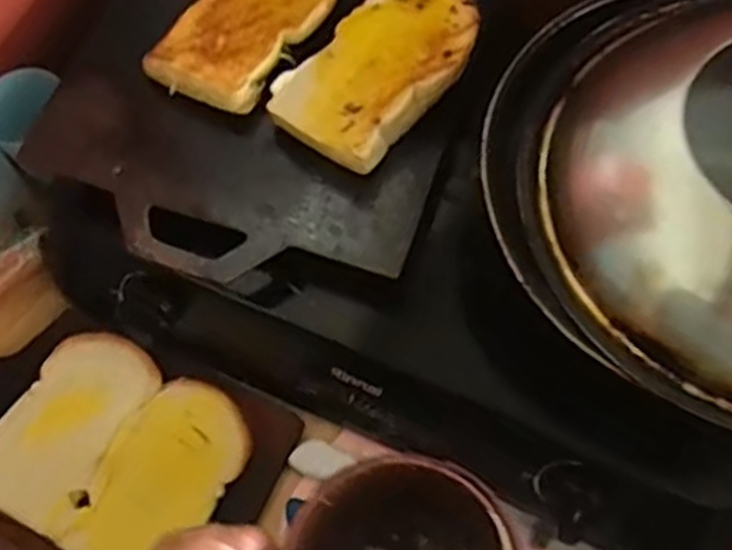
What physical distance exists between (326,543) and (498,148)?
0.287m

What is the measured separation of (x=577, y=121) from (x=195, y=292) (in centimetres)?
31.9

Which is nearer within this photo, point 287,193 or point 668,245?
point 668,245

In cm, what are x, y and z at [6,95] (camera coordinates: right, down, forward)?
(-29.9, -14.9, 70.5)

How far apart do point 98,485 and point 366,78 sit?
0.360 metres

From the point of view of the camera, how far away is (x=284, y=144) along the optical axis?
2.038ft

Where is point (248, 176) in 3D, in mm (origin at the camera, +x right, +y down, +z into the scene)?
(-85, -71, 609)

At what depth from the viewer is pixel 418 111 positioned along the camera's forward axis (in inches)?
23.51

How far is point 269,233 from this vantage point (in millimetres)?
586

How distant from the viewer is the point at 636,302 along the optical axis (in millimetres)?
528

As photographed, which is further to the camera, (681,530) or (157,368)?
(157,368)

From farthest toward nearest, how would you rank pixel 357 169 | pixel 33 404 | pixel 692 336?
pixel 33 404 → pixel 357 169 → pixel 692 336

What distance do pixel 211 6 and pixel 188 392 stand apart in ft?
0.971

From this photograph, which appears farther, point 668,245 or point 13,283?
point 13,283

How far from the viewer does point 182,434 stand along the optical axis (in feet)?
2.140

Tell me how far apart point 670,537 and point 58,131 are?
21.00 inches

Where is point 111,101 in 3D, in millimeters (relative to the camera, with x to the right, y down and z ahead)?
(-194, -132, 644)

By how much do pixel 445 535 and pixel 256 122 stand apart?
324mm

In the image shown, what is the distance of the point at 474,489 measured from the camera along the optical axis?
0.470 metres

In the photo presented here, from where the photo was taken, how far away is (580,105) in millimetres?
542

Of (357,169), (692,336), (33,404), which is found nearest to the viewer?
(692,336)

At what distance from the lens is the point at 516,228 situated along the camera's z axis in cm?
50.6

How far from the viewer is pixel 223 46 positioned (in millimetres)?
618
